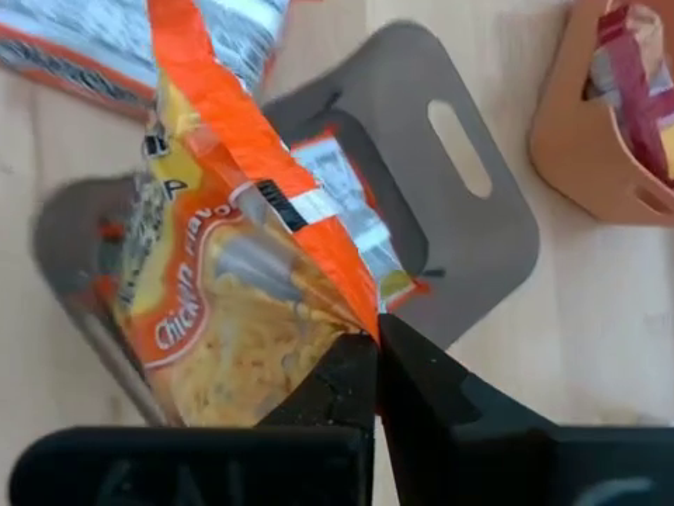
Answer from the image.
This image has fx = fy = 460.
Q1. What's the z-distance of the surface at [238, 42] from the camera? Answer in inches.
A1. 8.8

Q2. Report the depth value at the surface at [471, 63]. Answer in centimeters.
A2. 32.6

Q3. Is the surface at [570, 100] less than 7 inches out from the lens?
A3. no

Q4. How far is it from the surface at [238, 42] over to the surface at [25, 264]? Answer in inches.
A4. 5.8

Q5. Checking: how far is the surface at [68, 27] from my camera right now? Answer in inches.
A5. 7.8

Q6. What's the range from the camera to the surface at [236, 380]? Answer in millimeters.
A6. 114

